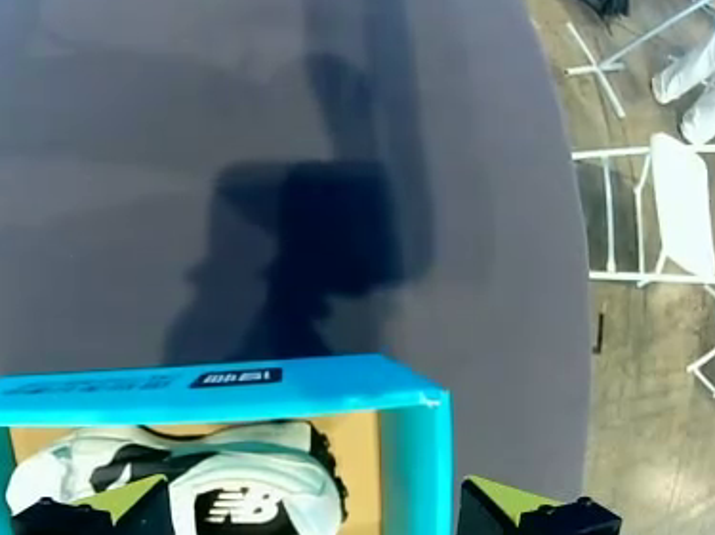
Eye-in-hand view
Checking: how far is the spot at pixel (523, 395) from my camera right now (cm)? 34.9 cm
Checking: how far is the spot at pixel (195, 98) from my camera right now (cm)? 32.1 cm
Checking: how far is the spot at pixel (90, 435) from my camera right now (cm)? 24.1 cm
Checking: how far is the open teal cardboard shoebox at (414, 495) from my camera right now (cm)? 22.0 cm
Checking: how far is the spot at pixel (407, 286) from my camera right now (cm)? 33.7 cm
